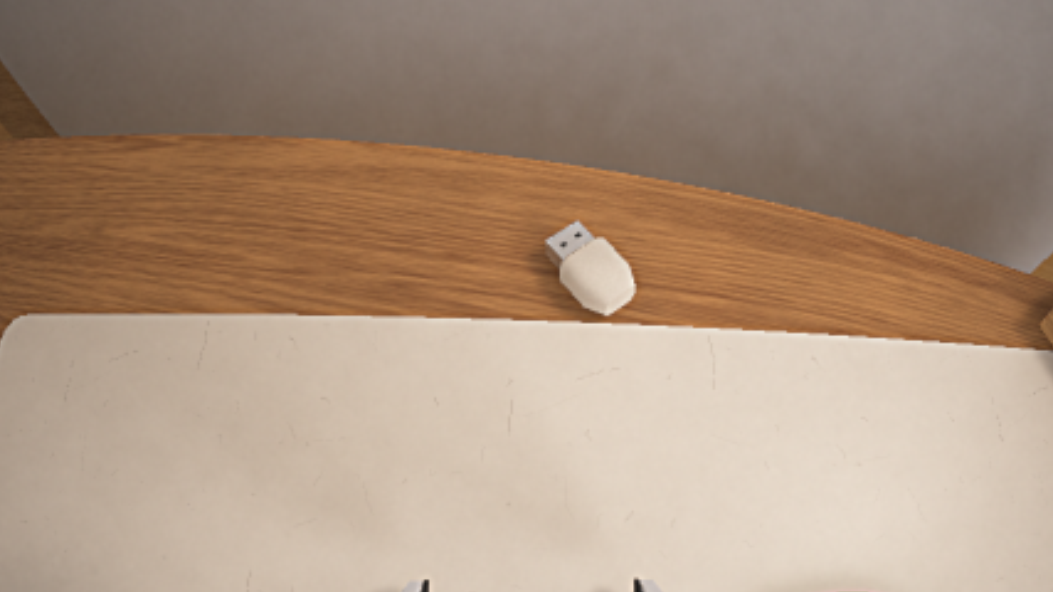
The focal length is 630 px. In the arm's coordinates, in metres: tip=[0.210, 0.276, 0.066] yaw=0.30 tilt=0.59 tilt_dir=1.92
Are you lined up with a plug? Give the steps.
Plug: pixel (590, 270)
Where the gripper would land: (532, 590)
Offset right in the picture: about 0.016 m
Offset up in the picture: about 0.082 m
Picture right, in the arm's axes = (cos(yaw), sin(yaw)) = (cos(0.30), sin(0.30)) = (0.955, 0.296)
Picture up, in the arm's axes = (-sin(yaw), cos(yaw)) = (-0.296, 0.955)
Move = offset right * picture right + offset up * picture up = 0.016 * (0.955, 0.296) + 0.082 * (-0.296, 0.955) = (-0.009, 0.083) m
Target = tip + move = (0.210, 0.276) + (-0.009, 0.083) = (0.201, 0.359) m
Distance to move = sqrt((-0.009)^2 + 0.083^2) = 0.083 m
Lined up (within 0.02 m)? 0.083 >= 0.02, so no
